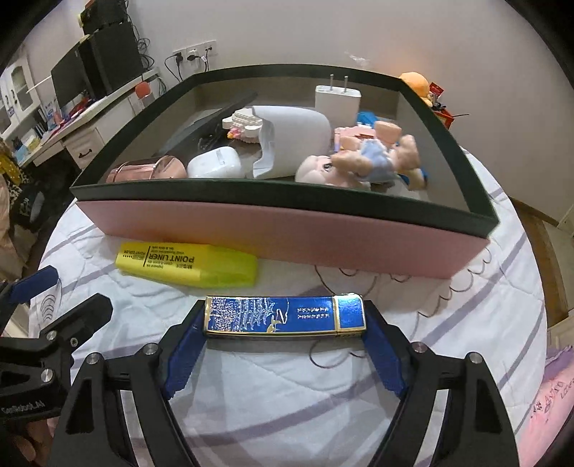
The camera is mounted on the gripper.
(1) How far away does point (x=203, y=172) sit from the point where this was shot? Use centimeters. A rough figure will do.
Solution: Estimated at 14 cm.
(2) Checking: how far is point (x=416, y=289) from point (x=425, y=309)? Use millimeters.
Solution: The distance is about 14 mm.
